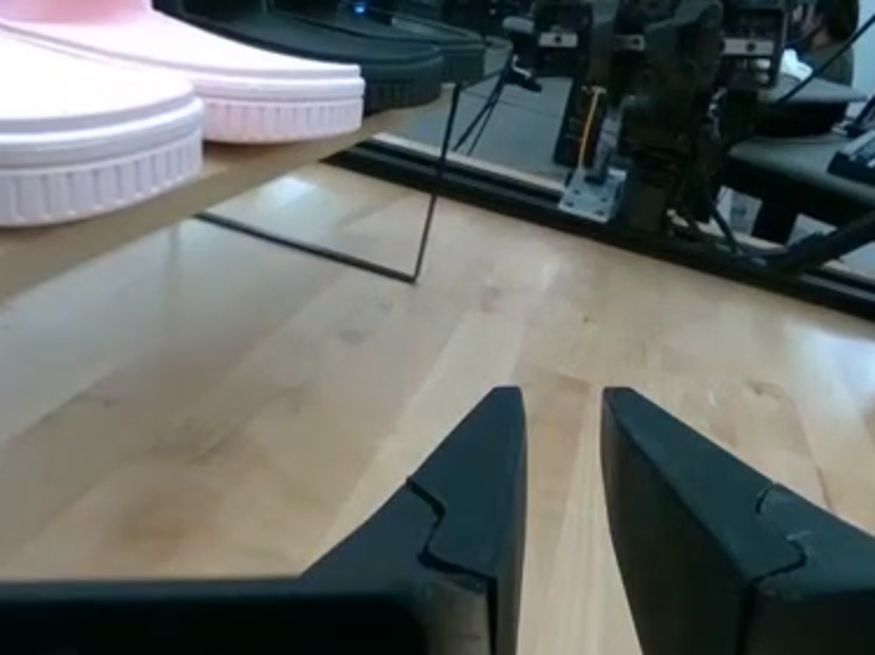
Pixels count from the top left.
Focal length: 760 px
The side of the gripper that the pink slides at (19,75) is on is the left.
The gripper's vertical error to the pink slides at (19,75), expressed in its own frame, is 1.5 in up.
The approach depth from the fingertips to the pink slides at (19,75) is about 4.0 in.
